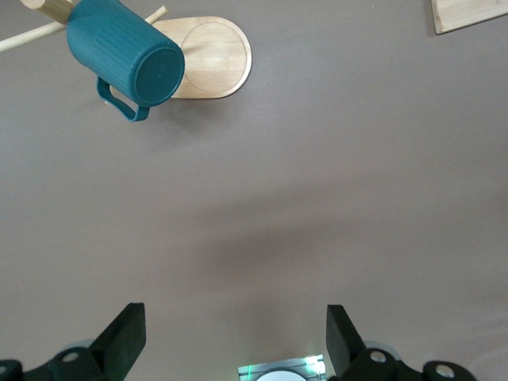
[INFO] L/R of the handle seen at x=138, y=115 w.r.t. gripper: left
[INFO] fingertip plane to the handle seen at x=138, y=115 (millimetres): 204
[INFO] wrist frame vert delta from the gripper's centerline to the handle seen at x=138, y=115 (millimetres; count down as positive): -136
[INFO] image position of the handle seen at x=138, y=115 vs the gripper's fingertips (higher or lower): higher
